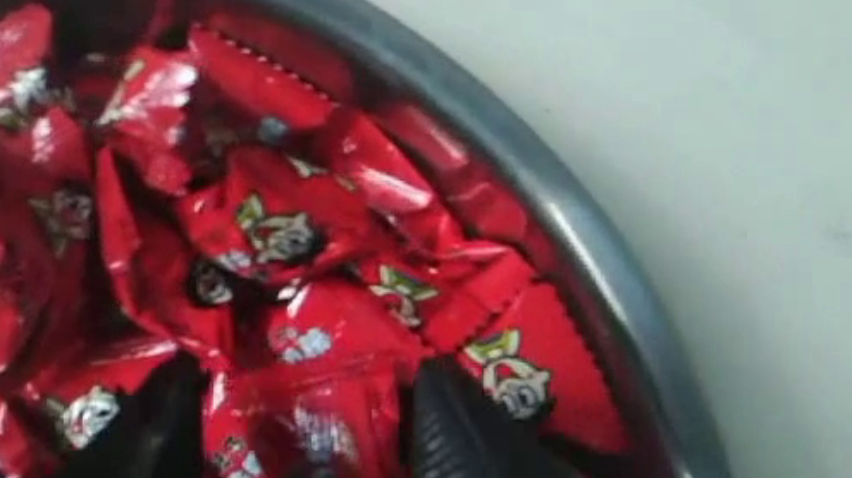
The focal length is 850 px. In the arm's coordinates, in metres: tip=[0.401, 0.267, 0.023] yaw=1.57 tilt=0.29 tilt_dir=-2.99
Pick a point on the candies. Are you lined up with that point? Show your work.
Candies: at (267, 232)
Going straight down, the gripper lands at: (313, 379)
Error right in the picture ≈ -0.007 m
Error up in the picture ≈ 0.025 m
Picture right, in the arm's axes = (cos(yaw), sin(yaw)) = (cos(1.57), sin(1.57)) = (0.001, 1.000)
Picture up, in the arm's axes = (-sin(yaw), cos(yaw)) = (-1.000, 0.001)
Move = error right * picture right + error up * picture up = -0.007 * (0.001, 1.000) + 0.025 * (-1.000, 0.001) = (-0.025, -0.007) m
Goal = tip + move = (0.401, 0.267) + (-0.025, -0.007) = (0.376, 0.260) m
Length of the move = sqrt((-0.025)^2 + (-0.007)^2) = 0.026 m
Lined up (within 0.02 m)? 0.026 >= 0.02, so no
